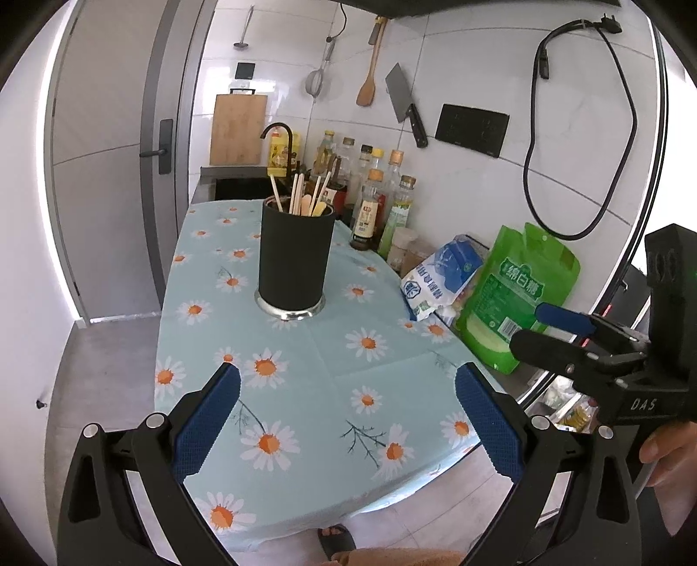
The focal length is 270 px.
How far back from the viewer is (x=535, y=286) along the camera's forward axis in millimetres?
337

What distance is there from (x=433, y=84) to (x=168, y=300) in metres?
0.715

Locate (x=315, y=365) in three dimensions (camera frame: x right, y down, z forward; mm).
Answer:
(-46, 98, 345)

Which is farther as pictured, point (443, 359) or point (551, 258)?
point (443, 359)

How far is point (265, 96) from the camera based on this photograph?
3.242ft

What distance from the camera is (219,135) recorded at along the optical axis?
1009 millimetres

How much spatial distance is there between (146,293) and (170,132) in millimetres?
954

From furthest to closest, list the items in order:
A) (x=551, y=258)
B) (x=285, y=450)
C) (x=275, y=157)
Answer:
(x=275, y=157), (x=551, y=258), (x=285, y=450)

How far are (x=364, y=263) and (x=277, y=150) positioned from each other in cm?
91.0

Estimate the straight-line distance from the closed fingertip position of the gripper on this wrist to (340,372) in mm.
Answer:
224

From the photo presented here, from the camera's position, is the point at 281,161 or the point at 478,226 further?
the point at 281,161

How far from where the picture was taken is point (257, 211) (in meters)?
0.772

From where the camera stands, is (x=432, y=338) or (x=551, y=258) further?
(x=432, y=338)

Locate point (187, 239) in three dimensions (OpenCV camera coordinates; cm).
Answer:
(-39.2, -12.6, 55.8)

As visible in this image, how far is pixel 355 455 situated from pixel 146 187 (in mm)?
1456

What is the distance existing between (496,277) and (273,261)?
1.138 ft

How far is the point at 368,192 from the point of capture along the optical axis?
602mm

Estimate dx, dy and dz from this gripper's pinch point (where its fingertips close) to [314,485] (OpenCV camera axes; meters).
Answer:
(-0.035, 0.155, 0.081)

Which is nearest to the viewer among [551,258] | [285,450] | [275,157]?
[285,450]

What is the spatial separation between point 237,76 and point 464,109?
109.0 cm

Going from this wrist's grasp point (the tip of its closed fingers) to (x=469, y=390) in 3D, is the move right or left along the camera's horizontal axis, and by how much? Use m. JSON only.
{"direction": "right", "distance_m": 0.049}

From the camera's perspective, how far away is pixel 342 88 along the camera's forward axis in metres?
0.844

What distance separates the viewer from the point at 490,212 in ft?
1.412

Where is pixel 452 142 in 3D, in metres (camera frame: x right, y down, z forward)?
(0.213, -0.308, 0.468)

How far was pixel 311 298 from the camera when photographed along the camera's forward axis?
417mm

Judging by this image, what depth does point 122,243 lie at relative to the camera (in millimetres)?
1075

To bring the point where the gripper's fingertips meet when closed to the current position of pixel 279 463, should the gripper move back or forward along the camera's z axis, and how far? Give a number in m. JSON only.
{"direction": "forward", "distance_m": 0.093}
